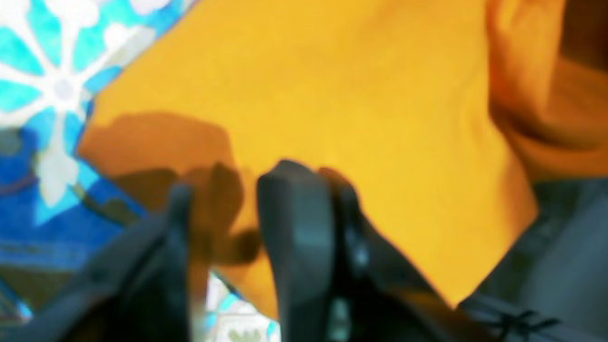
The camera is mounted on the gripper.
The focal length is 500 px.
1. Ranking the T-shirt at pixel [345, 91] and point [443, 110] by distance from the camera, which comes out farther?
point [443, 110]
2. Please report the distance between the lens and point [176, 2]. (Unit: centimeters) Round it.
15 centimeters
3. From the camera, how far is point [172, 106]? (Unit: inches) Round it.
6 inches
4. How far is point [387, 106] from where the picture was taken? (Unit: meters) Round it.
0.18 meters
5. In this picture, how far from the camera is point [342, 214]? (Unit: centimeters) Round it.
9 centimeters
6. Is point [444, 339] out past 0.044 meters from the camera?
yes
